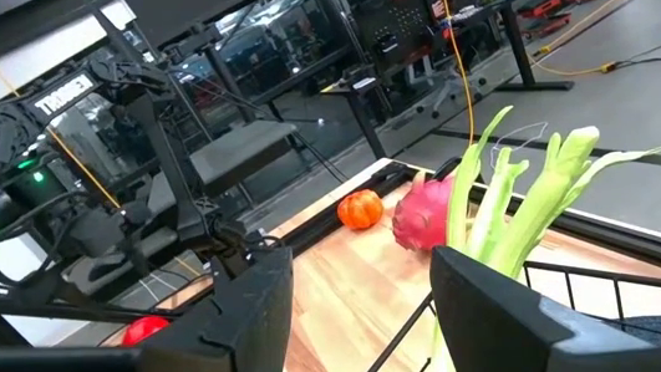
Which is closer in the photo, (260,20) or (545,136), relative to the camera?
(545,136)

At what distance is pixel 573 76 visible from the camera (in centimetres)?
303.1

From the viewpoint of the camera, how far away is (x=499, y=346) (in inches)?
2.78

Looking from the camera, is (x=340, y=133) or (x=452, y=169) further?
(x=340, y=133)

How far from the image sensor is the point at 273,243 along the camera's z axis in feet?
2.60

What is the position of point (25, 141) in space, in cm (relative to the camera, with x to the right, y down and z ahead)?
(-34.7, -5.1, 45.3)

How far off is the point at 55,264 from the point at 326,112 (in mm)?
3422

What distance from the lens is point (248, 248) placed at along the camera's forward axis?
752 mm

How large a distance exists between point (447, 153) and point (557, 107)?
2.558 feet

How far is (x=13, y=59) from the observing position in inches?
112.80

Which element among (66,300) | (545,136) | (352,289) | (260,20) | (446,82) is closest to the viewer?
(352,289)

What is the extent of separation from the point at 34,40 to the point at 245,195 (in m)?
1.93

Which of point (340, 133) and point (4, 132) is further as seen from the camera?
point (340, 133)

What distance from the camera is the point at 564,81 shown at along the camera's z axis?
3.03 m

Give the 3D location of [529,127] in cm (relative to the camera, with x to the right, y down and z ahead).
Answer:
(132.9, -39.0, 268.1)

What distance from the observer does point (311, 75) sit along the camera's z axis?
3659 mm

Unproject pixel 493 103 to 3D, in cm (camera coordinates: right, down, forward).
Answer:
(135.8, -68.3, 335.3)

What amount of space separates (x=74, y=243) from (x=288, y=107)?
3272 mm

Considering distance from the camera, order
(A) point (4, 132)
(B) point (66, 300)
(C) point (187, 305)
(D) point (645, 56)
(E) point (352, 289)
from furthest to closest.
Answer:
(D) point (645, 56) > (C) point (187, 305) > (B) point (66, 300) > (E) point (352, 289) > (A) point (4, 132)

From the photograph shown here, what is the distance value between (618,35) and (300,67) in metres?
2.65

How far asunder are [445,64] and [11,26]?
3.50m

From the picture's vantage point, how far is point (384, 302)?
20.48 inches

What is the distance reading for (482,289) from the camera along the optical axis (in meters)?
0.08
